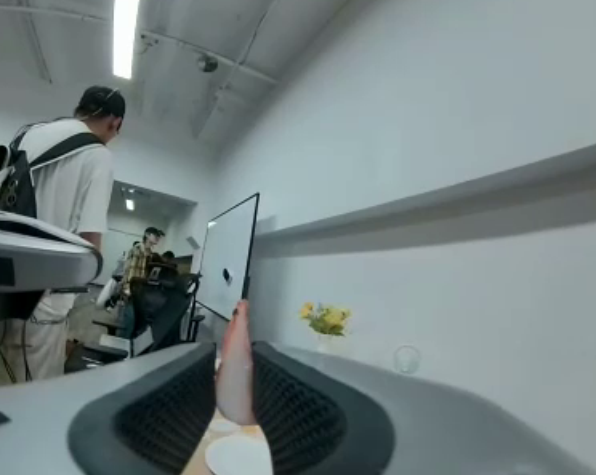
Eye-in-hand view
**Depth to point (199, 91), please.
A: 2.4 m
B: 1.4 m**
A

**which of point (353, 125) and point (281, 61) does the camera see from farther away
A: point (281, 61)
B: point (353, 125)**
A

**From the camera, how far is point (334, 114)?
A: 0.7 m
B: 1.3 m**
B

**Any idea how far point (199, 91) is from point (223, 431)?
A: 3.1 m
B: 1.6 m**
A

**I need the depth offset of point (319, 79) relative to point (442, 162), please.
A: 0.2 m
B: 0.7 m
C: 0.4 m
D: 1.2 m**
B

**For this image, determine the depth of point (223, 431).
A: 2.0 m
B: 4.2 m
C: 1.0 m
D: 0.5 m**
D

